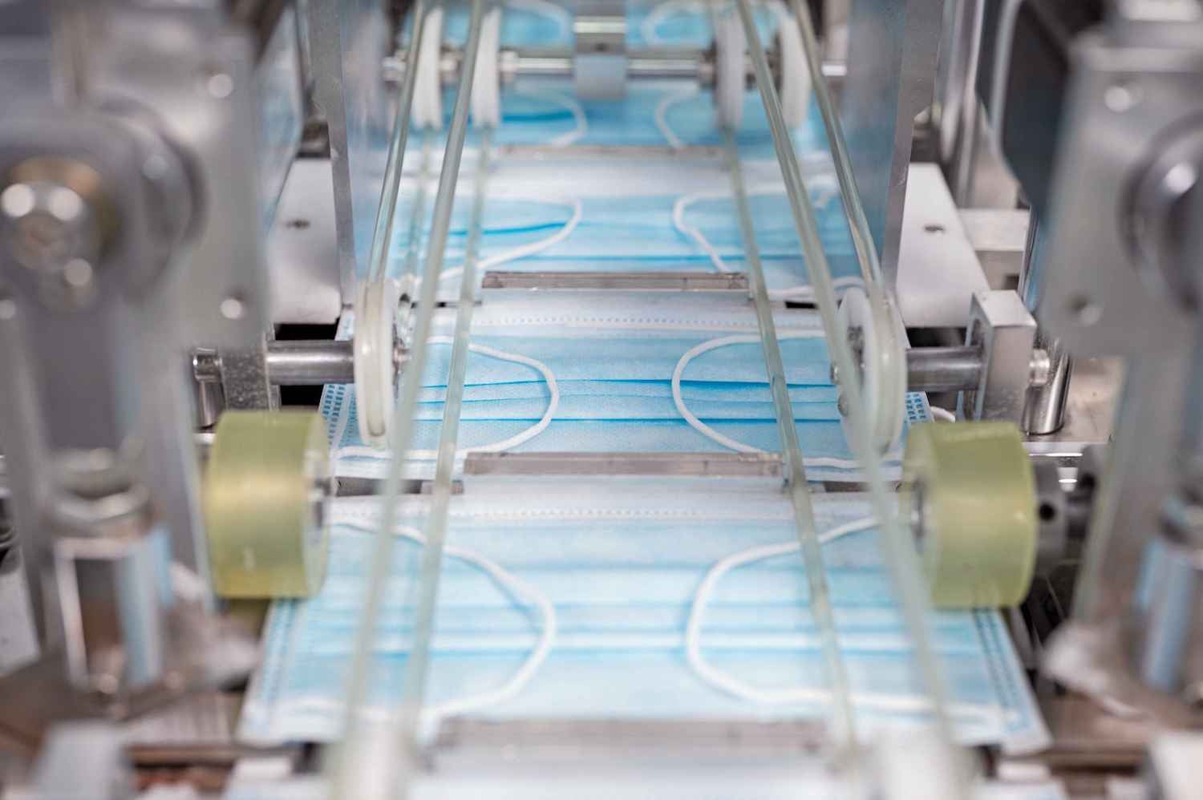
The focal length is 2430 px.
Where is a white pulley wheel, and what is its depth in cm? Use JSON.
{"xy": [877, 365], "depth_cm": 64.4}
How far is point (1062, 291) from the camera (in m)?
0.526
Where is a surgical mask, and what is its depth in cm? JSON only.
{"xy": [625, 616], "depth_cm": 61.1}
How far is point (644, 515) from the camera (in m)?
0.647
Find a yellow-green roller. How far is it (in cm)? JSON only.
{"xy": [269, 503], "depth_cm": 58.9}
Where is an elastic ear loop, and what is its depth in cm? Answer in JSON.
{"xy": [795, 693], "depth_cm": 58.6}
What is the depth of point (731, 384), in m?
0.706
